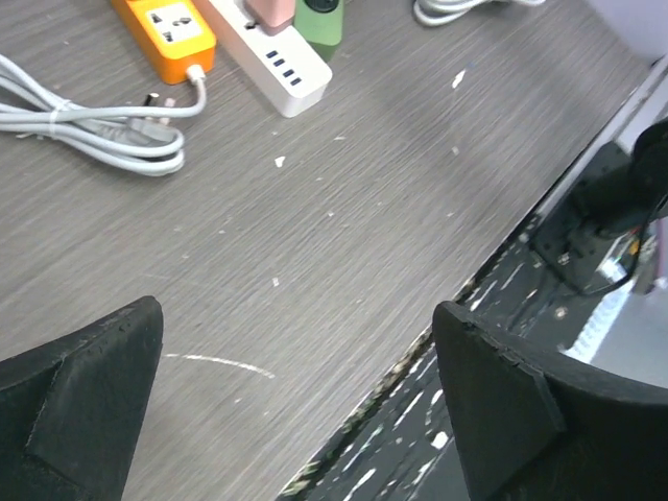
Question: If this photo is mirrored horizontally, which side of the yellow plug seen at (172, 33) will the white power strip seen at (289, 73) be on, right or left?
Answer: Left

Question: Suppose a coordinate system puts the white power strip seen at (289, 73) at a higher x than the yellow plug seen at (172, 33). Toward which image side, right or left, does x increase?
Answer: Right

